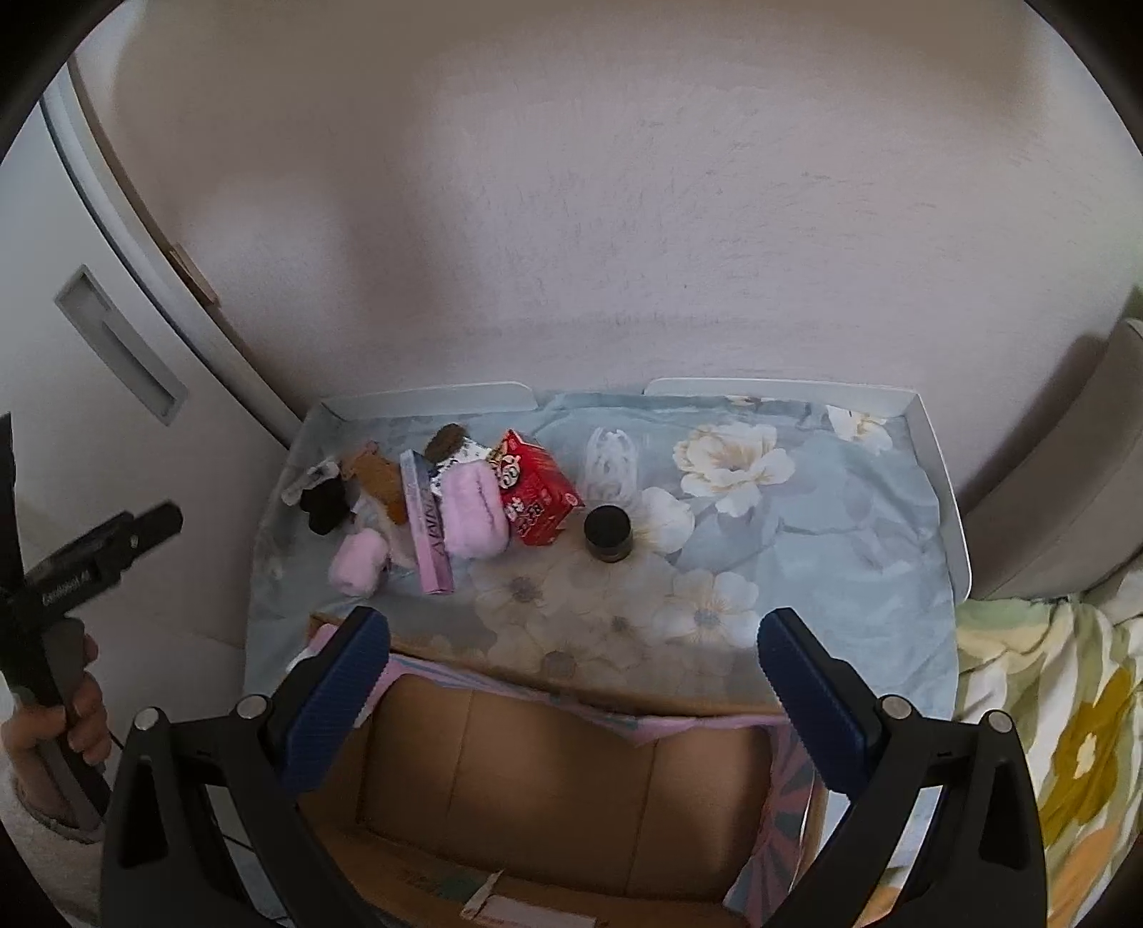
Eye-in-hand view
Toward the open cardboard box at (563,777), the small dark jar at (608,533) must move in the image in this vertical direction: down.
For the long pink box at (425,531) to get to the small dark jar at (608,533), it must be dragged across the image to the right.
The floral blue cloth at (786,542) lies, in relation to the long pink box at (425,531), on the right side of it in the image.
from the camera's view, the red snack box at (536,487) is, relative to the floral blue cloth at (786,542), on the left.
